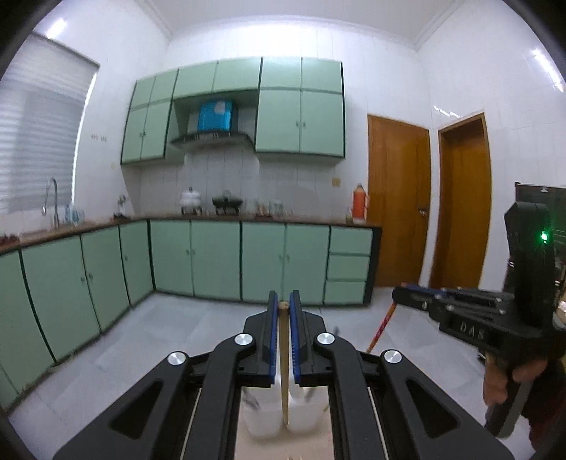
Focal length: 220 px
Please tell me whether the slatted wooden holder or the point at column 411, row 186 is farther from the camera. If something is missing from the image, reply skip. skip
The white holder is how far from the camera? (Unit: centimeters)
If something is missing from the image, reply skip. 27
